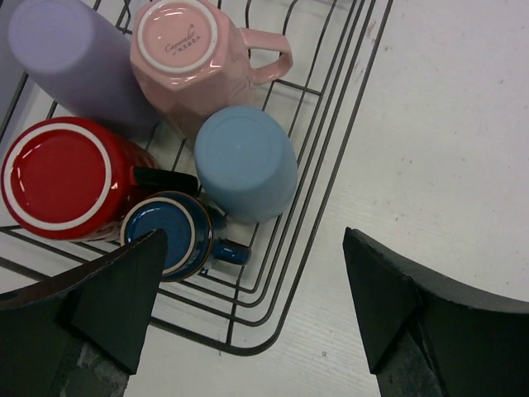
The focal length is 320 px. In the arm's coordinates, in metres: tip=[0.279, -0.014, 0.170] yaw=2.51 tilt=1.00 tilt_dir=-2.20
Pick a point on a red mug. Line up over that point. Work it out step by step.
Red mug: at (74, 177)
Going straight down, the gripper lands at: (260, 254)
Gap right in the picture ≈ -0.116 m
Gap up in the picture ≈ 0.047 m
Picture right, in the arm's axes = (cos(yaw), sin(yaw)) = (cos(2.51), sin(2.51)) = (-0.807, 0.590)
Picture up, in the arm's axes = (-sin(yaw), cos(yaw)) = (-0.590, -0.807)
Move = gap right * picture right + gap up * picture up = -0.116 * (-0.807, 0.590) + 0.047 * (-0.590, -0.807) = (0.066, -0.106) m
Goal = tip + move = (0.279, -0.014) + (0.066, -0.106) = (0.345, -0.120) m
Length of the move = sqrt(0.066^2 + (-0.106)^2) = 0.125 m
Lined up before the move (within 0.02 m)? 0.125 >= 0.02, so no
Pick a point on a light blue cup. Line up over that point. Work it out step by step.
Light blue cup: at (245, 157)
Going straight down, the gripper lands at: (260, 254)
Gap right in the picture ≈ -0.006 m
Gap up in the picture ≈ 0.054 m
Picture right, in the arm's axes = (cos(yaw), sin(yaw)) = (cos(2.51), sin(2.51)) = (-0.807, 0.590)
Picture up, in the arm's axes = (-sin(yaw), cos(yaw)) = (-0.590, -0.807)
Move = gap right * picture right + gap up * picture up = -0.006 * (-0.807, 0.590) + 0.054 * (-0.590, -0.807) = (-0.027, -0.047) m
Goal = tip + move = (0.279, -0.014) + (-0.027, -0.047) = (0.252, -0.061) m
Length of the move = sqrt((-0.027)^2 + (-0.047)^2) = 0.054 m
Lined up before the move (within 0.02 m)? 0.054 >= 0.02, so no
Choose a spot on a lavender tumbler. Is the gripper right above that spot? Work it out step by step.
Lavender tumbler: at (70, 50)
Going straight down, the gripper lands at: (260, 254)
Gap right in the picture ≈ -0.112 m
Gap up in the picture ≈ 0.120 m
Picture right, in the arm's axes = (cos(yaw), sin(yaw)) = (cos(2.51), sin(2.51)) = (-0.807, 0.590)
Picture up, in the arm's axes = (-sin(yaw), cos(yaw)) = (-0.590, -0.807)
Move = gap right * picture right + gap up * picture up = -0.112 * (-0.807, 0.590) + 0.120 * (-0.590, -0.807) = (0.020, -0.163) m
Goal = tip + move = (0.279, -0.014) + (0.020, -0.163) = (0.299, -0.177) m
Length of the move = sqrt(0.020^2 + (-0.163)^2) = 0.164 m
Lined up (within 0.02 m)? 0.164 >= 0.02, so no
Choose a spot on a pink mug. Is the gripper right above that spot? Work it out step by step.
Pink mug: at (193, 72)
Going straight down, the gripper lands at: (260, 254)
Gap right in the picture ≈ -0.036 m
Gap up in the picture ≈ 0.103 m
Picture right, in the arm's axes = (cos(yaw), sin(yaw)) = (cos(2.51), sin(2.51)) = (-0.807, 0.590)
Picture up, in the arm's axes = (-sin(yaw), cos(yaw)) = (-0.590, -0.807)
Move = gap right * picture right + gap up * picture up = -0.036 * (-0.807, 0.590) + 0.103 * (-0.590, -0.807) = (-0.032, -0.104) m
Goal = tip + move = (0.279, -0.014) + (-0.032, -0.104) = (0.247, -0.118) m
Length of the move = sqrt((-0.032)^2 + (-0.104)^2) = 0.109 m
Lined up (within 0.02 m)? 0.109 >= 0.02, so no
